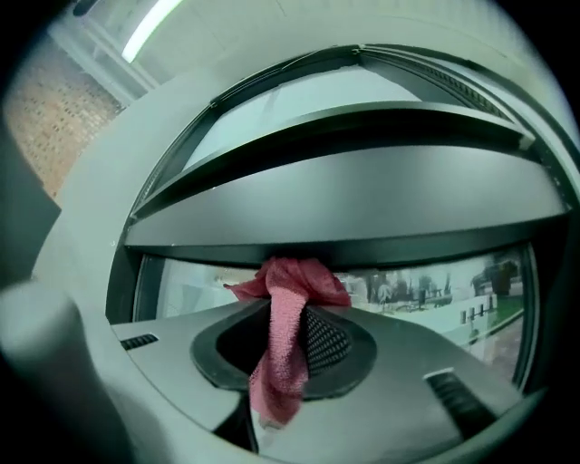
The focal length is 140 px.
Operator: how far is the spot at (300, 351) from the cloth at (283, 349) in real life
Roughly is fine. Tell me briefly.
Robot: My estimate is 14 millimetres.
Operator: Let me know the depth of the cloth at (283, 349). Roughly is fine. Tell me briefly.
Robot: Roughly 82 millimetres from the viewpoint.
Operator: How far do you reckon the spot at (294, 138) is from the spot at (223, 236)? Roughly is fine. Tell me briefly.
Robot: It comes to 86 millimetres.
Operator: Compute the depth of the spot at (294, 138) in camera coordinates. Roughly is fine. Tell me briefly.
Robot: Maybe 90 millimetres.
